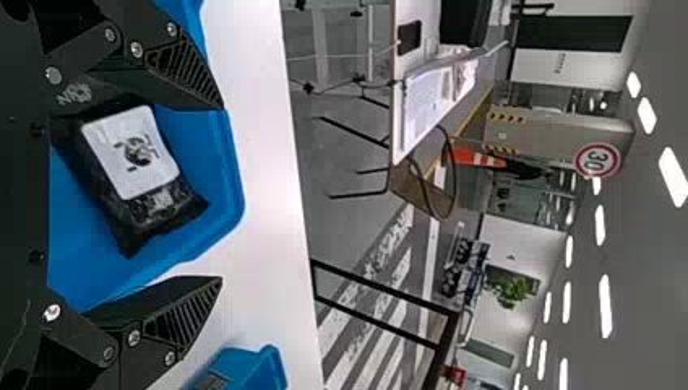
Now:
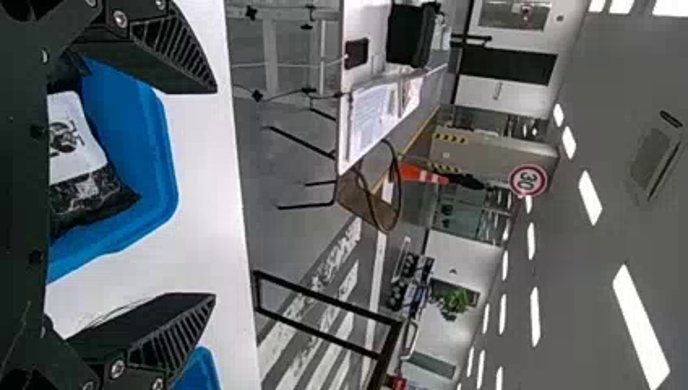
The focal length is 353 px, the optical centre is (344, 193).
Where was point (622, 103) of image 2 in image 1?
out of view
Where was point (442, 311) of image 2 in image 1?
[499, 298]
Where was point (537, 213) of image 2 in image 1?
[608, 195]
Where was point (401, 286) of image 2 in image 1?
[455, 273]
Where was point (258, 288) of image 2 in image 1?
[313, 276]
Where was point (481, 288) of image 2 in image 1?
[542, 275]
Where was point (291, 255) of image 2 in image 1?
[344, 244]
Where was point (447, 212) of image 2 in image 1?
[503, 195]
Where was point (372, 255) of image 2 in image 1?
[425, 242]
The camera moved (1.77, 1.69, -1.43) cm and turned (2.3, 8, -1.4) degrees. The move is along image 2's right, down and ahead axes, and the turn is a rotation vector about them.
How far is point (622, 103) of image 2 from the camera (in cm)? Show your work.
In image 1: out of view, so can't triangulate
Estimated depth: about 458.0 cm
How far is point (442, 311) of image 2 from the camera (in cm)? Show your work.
In image 1: (499, 298)
Lens distortion: small
Corrected for the turn = (499, 298) rotated by (-2.3, -8, 1.4) degrees = (442, 311)
Disparity in x = 442 - 442 = 0 px, too small to triangulate
Estimated depth: about 871.2 cm
